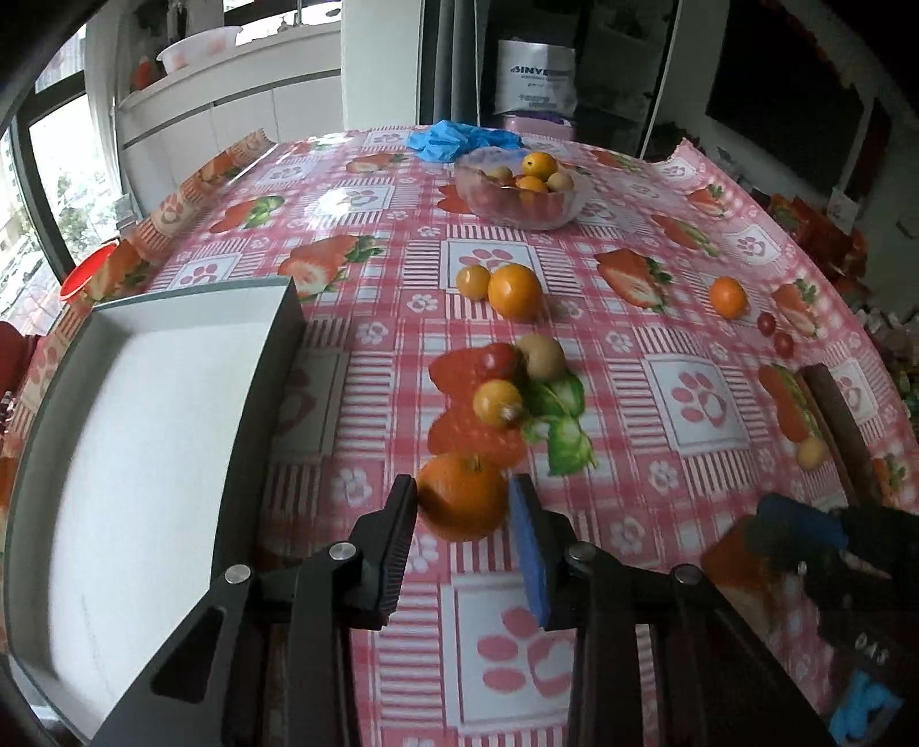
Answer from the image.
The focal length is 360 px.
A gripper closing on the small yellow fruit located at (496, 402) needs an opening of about 2.4cm.
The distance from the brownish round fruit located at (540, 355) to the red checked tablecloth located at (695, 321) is 16.6cm.
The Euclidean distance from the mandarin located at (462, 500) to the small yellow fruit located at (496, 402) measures 5.4cm.
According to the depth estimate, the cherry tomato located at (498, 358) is 17.1cm from the camera.
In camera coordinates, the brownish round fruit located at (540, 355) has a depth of 17.4cm.
